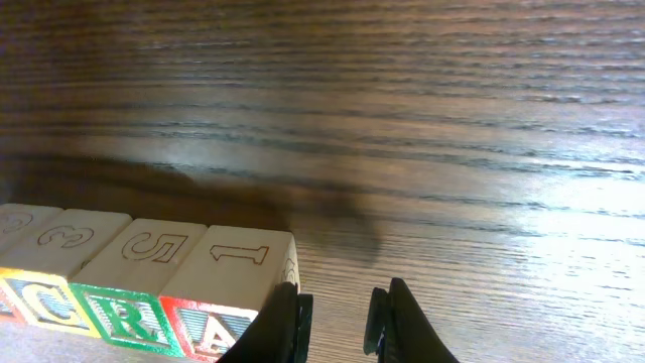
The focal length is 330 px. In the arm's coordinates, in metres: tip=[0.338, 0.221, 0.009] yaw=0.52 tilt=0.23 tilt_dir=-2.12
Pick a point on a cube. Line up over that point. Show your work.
Cube: at (243, 260)
Where the gripper would land: (330, 257)
Offset right in the picture ≈ -0.022 m
Offset up in the picture ≈ 0.009 m
Picture right, in the arm's axes = (cos(yaw), sin(yaw)) = (cos(0.52), sin(0.52)) = (0.868, 0.497)
Picture up, in the arm's axes = (-sin(yaw), cos(yaw)) = (-0.497, 0.868)
Move = offset right · picture right + offset up · picture up = -0.022 · (0.868, 0.497) + 0.009 · (-0.497, 0.868) = (-0.024, -0.003) m
New position = tip + move = (0.338, 0.221) + (-0.024, -0.003) = (0.314, 0.218) m
Distance to move = √((-0.024)² + (-0.003)²) = 0.024 m
Already lined up (within 0.02 m)? 0.024 ≥ 0.02, so no
